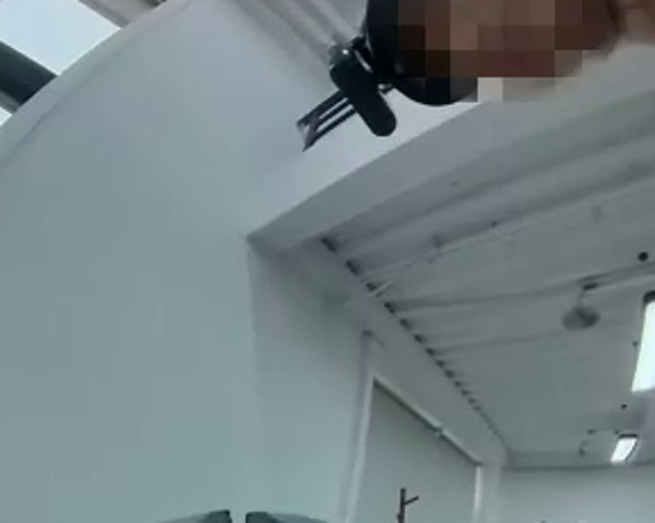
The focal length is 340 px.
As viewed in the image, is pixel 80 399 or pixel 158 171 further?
pixel 158 171

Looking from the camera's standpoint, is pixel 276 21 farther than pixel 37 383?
Yes

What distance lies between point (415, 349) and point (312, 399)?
1.276 meters

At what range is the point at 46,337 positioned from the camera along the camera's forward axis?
0.871 meters

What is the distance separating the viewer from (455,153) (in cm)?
129.5

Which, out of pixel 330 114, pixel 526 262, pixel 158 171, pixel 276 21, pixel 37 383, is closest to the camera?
pixel 37 383

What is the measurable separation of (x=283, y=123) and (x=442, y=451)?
3274 mm

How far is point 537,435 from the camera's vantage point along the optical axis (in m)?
4.056

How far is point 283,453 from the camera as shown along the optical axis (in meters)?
1.520

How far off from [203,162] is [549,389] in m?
3.593

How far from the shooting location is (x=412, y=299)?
245.6cm

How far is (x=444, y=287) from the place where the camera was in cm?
231.7

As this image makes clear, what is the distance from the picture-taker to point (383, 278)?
2.345 metres

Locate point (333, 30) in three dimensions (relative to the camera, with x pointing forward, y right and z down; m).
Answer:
(3.106, 0.140, -2.161)

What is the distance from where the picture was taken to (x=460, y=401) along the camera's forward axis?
341.7 cm

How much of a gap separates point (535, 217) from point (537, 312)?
0.876m

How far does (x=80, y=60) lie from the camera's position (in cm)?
135.7

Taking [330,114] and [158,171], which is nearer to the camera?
[158,171]

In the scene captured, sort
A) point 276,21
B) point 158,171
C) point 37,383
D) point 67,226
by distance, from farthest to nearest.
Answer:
point 276,21
point 158,171
point 67,226
point 37,383

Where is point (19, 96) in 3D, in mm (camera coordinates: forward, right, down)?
(1298, -1490, -963)

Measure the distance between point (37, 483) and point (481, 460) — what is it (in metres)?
4.776

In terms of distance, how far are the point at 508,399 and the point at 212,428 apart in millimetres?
3324

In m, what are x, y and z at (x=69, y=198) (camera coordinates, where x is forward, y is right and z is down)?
(1.102, -0.967, -0.291)
